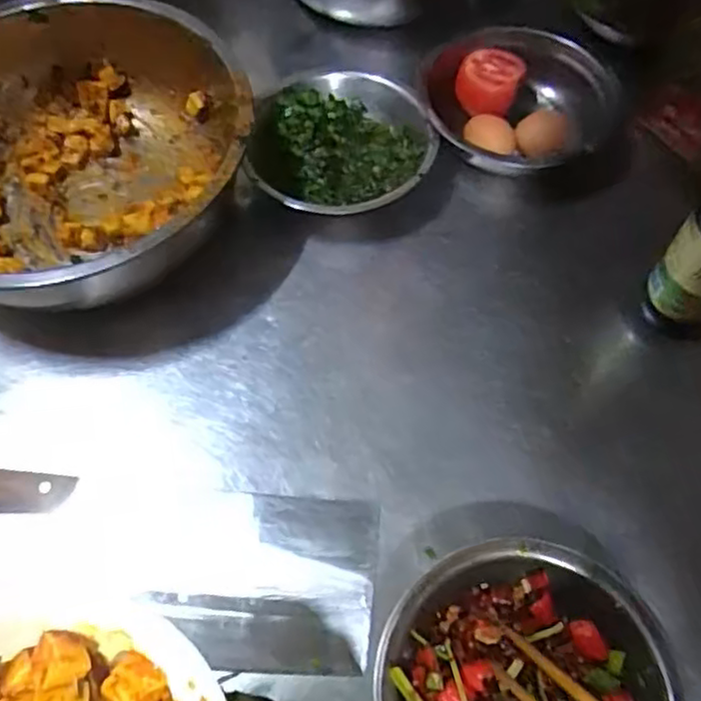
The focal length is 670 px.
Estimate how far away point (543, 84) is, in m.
0.609
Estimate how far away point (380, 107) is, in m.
0.587
